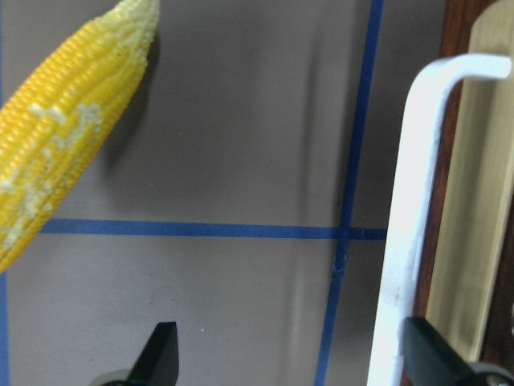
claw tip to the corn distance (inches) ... 6
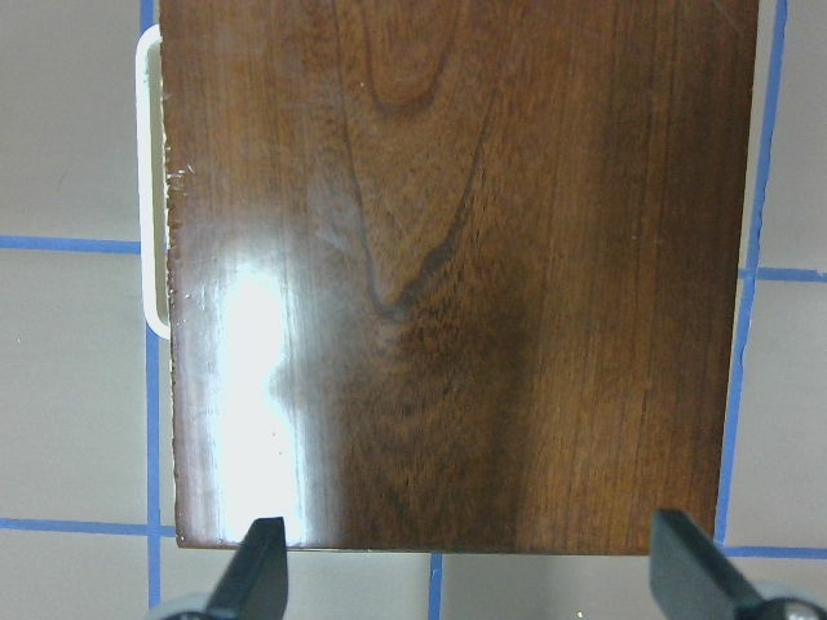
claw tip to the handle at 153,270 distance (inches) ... 10
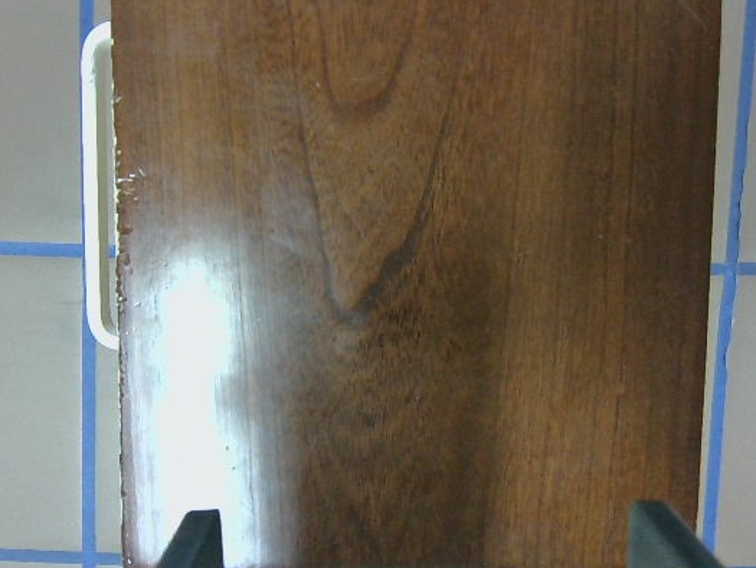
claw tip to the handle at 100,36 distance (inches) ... 12
